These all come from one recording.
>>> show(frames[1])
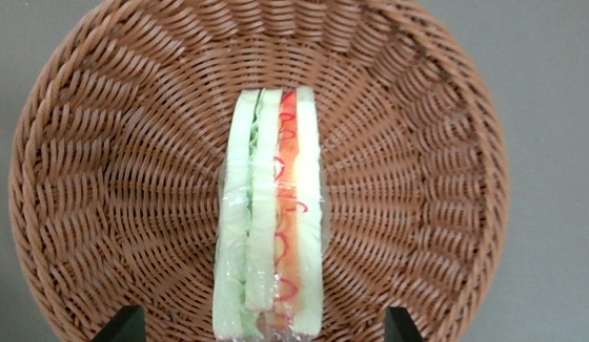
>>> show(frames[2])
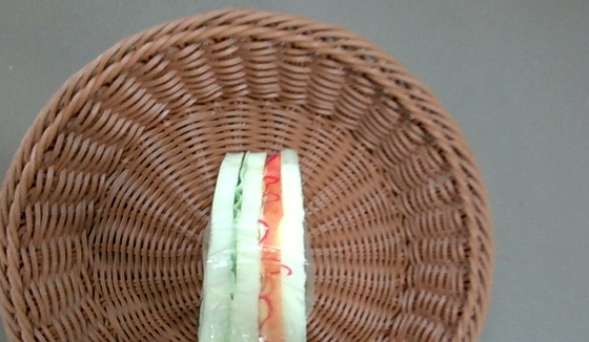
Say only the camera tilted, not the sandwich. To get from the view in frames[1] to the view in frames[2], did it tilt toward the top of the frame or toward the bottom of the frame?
toward the top of the frame
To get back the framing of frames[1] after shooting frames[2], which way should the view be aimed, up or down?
down
